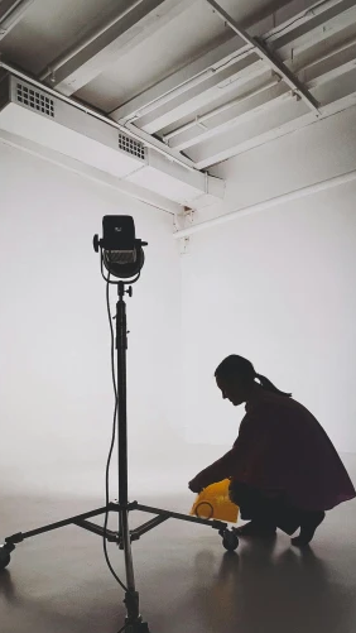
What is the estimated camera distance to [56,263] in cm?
438

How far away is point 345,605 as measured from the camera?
48.4 inches

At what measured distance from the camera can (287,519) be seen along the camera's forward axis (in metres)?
1.86

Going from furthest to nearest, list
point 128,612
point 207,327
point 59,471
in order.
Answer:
point 207,327 → point 59,471 → point 128,612

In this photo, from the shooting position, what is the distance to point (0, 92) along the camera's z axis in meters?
3.87

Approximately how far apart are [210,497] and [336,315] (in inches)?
109

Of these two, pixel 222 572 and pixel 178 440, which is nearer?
pixel 222 572

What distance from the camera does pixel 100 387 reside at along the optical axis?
4515 mm

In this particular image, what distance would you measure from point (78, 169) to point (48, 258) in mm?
931

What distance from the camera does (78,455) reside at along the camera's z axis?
4.20 metres

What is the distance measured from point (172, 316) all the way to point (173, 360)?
473mm

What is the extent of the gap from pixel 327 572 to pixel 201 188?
4.27m

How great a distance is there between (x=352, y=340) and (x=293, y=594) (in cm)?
319

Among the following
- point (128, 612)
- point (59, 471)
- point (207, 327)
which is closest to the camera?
point (128, 612)

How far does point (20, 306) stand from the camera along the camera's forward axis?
4.07m

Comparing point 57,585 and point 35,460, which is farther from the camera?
point 35,460

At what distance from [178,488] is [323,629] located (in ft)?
6.27

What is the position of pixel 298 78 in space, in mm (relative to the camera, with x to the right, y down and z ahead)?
(925, -1787, 4068)

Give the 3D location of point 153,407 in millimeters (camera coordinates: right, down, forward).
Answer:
(-250, 938, 5010)

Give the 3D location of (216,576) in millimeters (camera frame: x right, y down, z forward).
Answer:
(121, 821, 1486)

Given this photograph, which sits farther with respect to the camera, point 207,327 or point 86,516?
point 207,327

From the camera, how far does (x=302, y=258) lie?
466cm

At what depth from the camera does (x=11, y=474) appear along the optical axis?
11.6 ft
